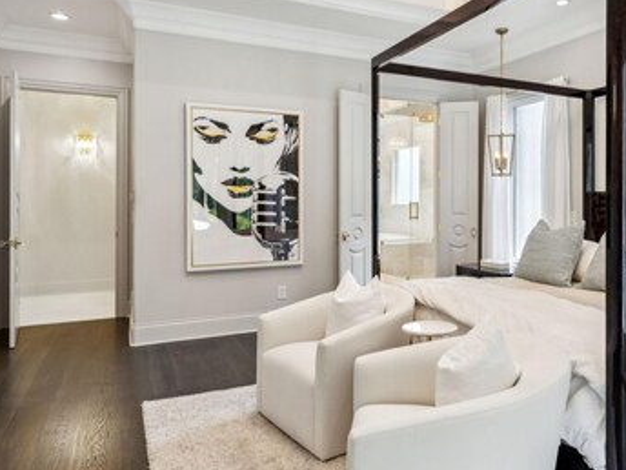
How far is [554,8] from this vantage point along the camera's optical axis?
3922mm

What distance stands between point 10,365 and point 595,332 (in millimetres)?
4053

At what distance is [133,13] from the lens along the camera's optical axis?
4.41m

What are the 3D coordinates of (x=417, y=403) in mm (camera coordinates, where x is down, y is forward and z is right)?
(680, 2147, 435)

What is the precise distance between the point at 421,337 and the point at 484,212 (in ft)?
7.77

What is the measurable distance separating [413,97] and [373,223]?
86.3 inches

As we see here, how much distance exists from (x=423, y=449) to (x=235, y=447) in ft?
4.99

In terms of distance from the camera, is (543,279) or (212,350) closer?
(543,279)

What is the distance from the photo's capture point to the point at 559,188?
4.00 metres

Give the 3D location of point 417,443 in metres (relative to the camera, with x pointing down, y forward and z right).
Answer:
(0.56, 1.44, 0.29)

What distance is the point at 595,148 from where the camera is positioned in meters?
3.91

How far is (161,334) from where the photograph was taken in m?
4.72

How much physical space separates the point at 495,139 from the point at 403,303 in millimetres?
2295

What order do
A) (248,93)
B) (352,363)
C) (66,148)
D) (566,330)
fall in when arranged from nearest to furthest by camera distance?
(566,330)
(352,363)
(248,93)
(66,148)

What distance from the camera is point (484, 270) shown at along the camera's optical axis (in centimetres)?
401

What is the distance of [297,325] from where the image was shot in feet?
10.3

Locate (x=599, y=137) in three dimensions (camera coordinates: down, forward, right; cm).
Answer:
(-78, 390, 230)

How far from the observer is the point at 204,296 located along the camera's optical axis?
15.9ft

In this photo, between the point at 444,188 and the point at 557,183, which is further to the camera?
the point at 444,188

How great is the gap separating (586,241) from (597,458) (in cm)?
235

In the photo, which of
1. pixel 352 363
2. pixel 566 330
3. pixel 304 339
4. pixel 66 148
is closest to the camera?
pixel 566 330

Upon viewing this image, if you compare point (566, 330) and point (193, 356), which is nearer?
point (566, 330)

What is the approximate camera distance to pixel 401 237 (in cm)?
498
